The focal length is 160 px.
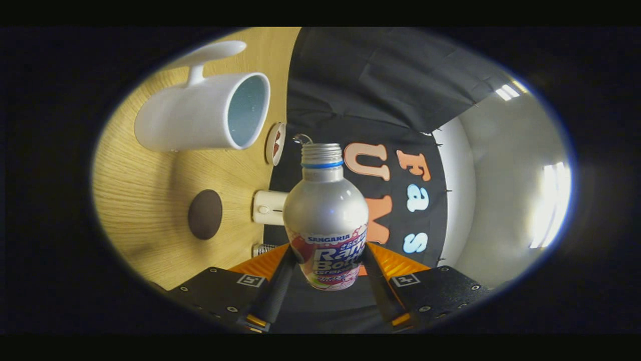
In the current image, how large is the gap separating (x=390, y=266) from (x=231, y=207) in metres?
0.373

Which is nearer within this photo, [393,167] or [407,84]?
[407,84]

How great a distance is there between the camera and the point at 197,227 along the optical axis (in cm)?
19.2

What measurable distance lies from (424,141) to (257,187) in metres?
1.235

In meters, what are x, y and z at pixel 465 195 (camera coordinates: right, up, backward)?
(1.451, -0.102, -1.233)

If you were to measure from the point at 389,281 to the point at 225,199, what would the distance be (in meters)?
0.347

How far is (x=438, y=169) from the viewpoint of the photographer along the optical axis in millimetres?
1047

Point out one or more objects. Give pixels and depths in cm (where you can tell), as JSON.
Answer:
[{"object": "silver metal bottle", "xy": [325, 210], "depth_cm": 9.7}, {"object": "dark brown round coaster", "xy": [205, 214], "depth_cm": 22.0}, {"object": "white mug", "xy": [200, 115]}, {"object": "wooden table", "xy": [145, 200]}]

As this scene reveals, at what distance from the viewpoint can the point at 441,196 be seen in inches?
39.35

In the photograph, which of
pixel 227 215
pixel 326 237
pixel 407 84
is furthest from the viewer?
pixel 407 84

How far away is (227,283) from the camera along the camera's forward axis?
6.2 centimetres

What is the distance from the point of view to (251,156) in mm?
432

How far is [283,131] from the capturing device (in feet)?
2.222

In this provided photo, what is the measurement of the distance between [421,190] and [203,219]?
114.6 centimetres

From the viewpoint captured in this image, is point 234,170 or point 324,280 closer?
point 324,280

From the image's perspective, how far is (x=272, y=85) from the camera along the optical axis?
40.3 cm

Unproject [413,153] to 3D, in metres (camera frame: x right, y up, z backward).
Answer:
(0.638, 0.281, -1.036)

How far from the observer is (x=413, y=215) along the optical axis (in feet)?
3.062
